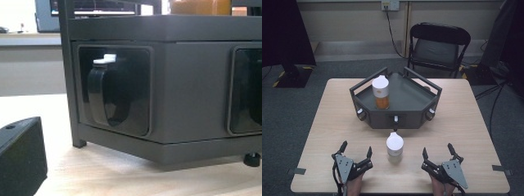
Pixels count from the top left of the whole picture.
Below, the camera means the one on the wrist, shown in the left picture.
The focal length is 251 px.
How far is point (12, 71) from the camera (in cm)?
148.1
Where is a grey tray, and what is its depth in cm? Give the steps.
Location: (185, 85)
Edges: (191, 160), (209, 16)
Apparent span = sqrt((209 - 191)^2 + (160 - 16)^2) = 145 px
True span ≈ 11.4 cm
Depth = focal length * true span / apparent span = 251 * 11.4 / 145 = 19.7 cm
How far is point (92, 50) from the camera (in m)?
0.209
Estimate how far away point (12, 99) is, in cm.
44.7
